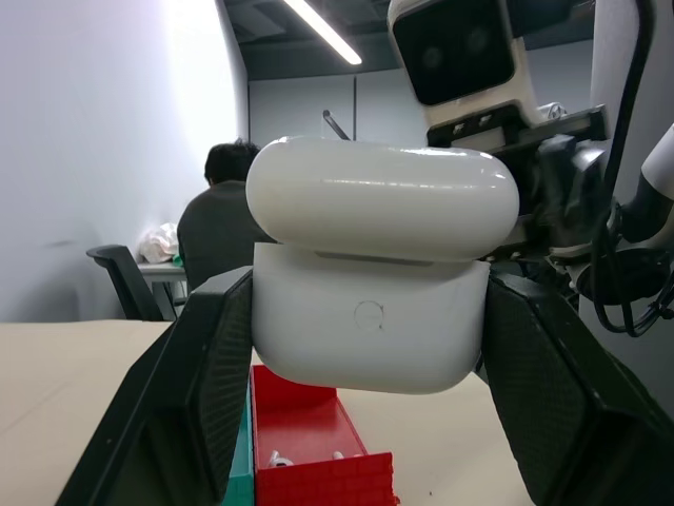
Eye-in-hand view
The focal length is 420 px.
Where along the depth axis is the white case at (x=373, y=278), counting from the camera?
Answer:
Roughly 86 mm.
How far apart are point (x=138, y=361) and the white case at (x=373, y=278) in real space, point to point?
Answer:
My estimate is 46 mm.
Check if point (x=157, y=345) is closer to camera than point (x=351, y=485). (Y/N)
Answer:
Y.
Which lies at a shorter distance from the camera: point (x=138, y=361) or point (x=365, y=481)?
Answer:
That would be point (x=138, y=361).
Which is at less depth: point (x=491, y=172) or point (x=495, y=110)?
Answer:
point (x=491, y=172)
